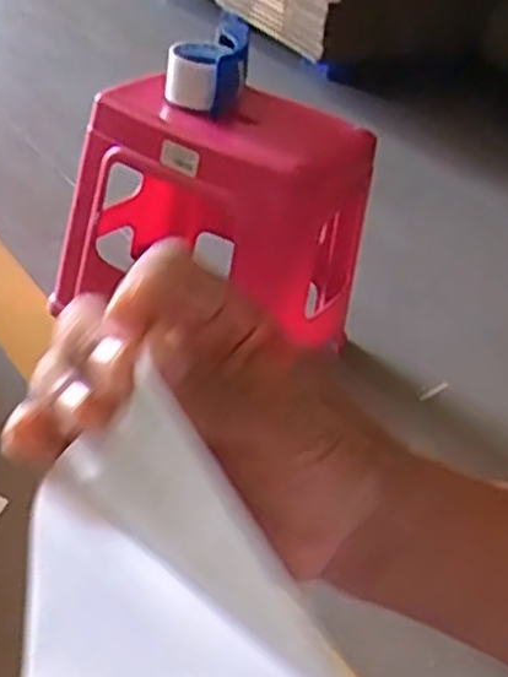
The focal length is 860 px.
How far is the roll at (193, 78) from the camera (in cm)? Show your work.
Edge pixels: (197, 41), (197, 113)
Actual span ≈ 8.5 cm
Span in pixels = 113 − 41 = 72 px
Depth = focal length × actual span / span in pixels = 860 × 8.5 / 72 = 101.5 cm
